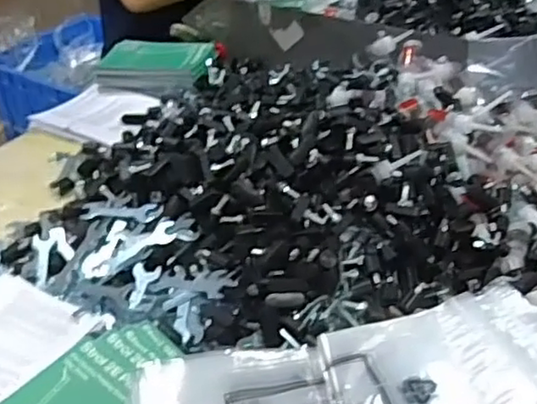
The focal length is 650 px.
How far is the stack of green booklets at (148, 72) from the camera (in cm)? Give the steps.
Edges: (95, 67), (207, 70)
Physical size ≈ 18.9 cm
Size in pixels = √((207 − 95)² + (70 − 67)²) = 112 px
Depth = focal length × physical size ÷ size in pixels = 650 × 18.9 ÷ 112 = 109.7 cm
